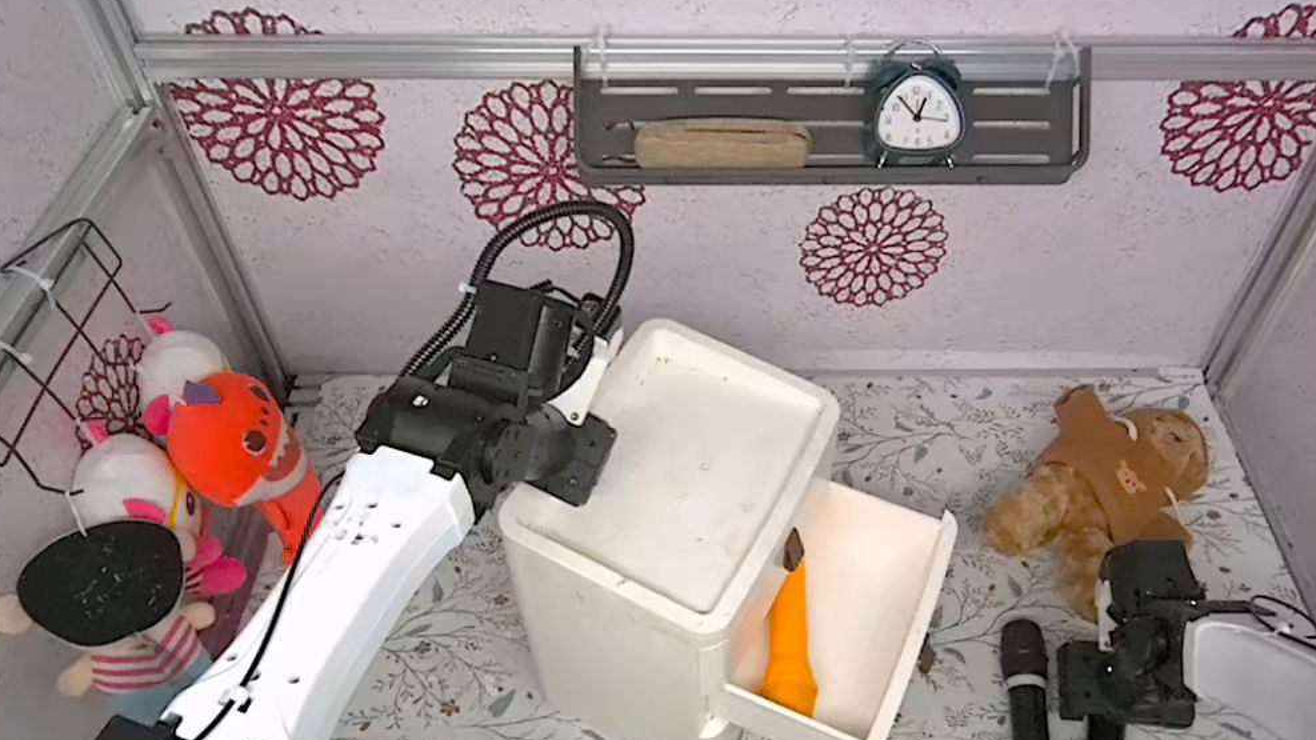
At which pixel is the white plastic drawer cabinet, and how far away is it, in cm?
(630, 604), 73.7 cm
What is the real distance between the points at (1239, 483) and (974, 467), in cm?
30.4
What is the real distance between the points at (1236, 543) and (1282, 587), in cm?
6.4
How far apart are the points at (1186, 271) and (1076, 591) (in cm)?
46.4
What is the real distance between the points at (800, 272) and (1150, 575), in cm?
56.5
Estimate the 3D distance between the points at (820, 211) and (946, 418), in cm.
29.4
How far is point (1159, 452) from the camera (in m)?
1.043
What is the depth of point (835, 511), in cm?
93.8
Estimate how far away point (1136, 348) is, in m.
1.269
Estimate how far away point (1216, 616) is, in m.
0.681
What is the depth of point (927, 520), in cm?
91.8
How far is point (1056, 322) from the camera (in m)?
1.240
